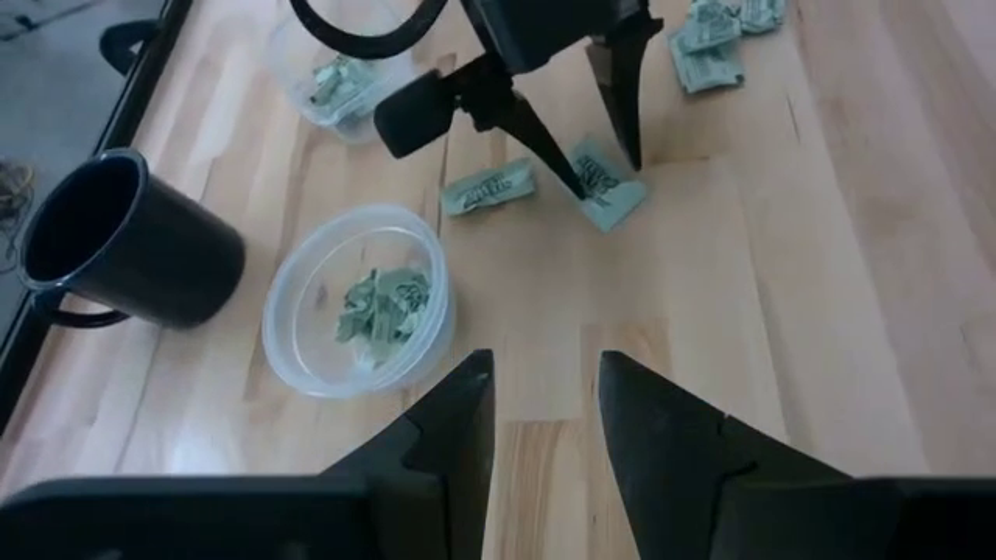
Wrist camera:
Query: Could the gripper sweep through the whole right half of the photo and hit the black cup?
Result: No
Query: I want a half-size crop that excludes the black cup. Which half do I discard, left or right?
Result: Left
